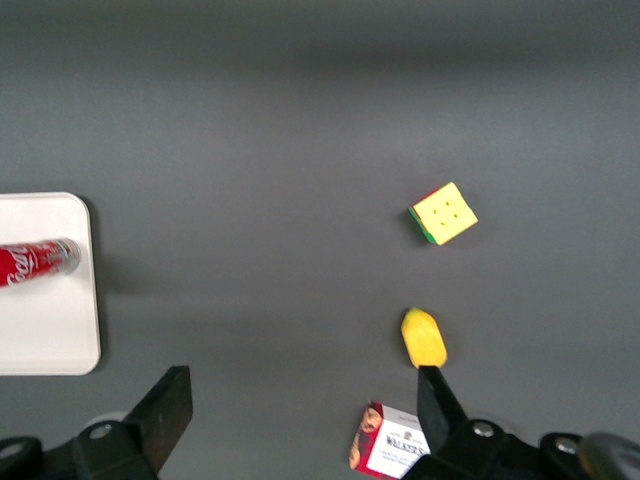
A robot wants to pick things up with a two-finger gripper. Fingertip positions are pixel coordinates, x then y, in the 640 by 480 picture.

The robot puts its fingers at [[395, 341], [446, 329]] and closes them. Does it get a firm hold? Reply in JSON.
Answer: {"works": true}

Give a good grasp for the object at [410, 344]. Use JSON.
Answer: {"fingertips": [[397, 343], [444, 328]]}

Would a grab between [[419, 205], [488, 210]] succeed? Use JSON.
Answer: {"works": false, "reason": "finger_hits_object"}

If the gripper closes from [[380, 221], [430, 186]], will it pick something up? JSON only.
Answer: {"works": false, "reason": "finger_hits_object"}

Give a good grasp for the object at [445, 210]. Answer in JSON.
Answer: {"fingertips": [[413, 230], [464, 197]]}

